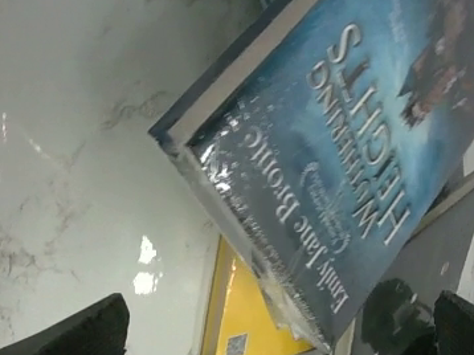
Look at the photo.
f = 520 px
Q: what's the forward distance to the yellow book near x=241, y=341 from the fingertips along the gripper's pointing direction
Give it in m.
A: 0.089
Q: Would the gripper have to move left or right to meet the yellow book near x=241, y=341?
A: left
